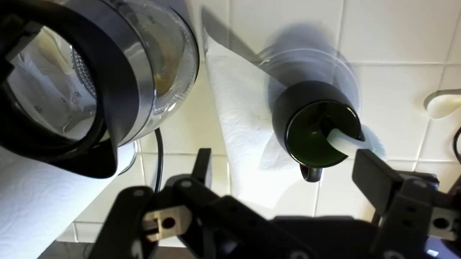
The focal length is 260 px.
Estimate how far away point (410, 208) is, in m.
0.091
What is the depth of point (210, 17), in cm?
37.1
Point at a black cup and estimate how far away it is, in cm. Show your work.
Position in the image: (324, 117)
Opposite edges: (290, 86), (341, 161)
Size in the image = sqrt((341 - 290)^2 + (161 - 86)^2) = 91 px
Actual size ≈ 12.0 cm
Depth = focal length * actual size / size in the image = 260 * 12.0 / 91 = 34.3 cm
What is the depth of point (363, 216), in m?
0.483
